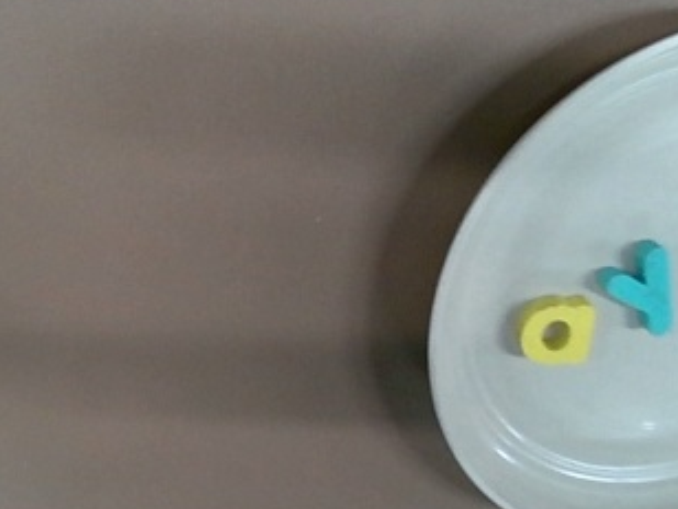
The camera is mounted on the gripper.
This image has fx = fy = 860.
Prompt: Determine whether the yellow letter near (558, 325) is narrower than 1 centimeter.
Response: Nope

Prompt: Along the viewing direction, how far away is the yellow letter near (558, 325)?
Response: 304 millimeters

